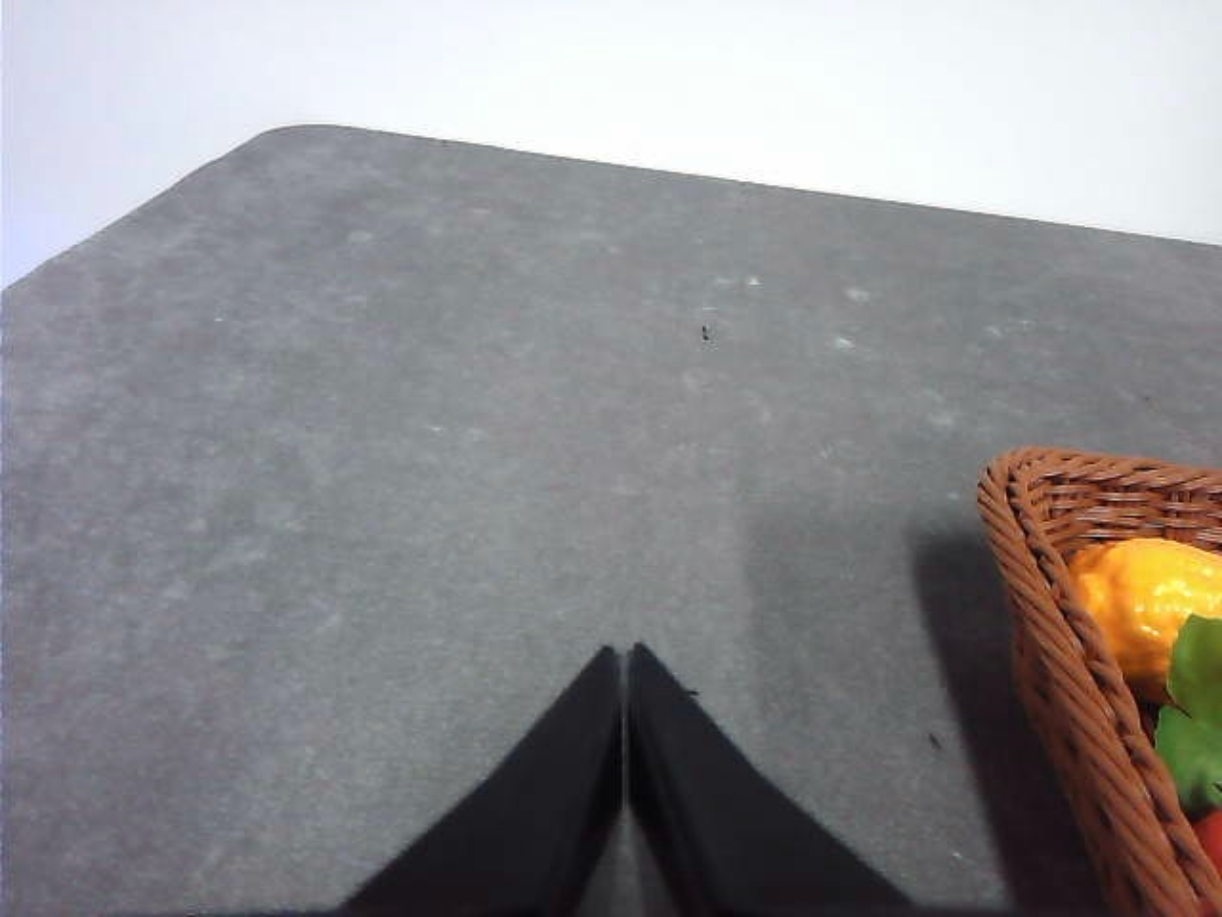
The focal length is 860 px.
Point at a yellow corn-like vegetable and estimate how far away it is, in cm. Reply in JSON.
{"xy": [1138, 583], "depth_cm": 24.8}
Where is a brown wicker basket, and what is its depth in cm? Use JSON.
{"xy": [1131, 784], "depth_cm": 18.3}
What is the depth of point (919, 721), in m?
0.274
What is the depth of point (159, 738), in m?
0.238
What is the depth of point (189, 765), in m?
0.232
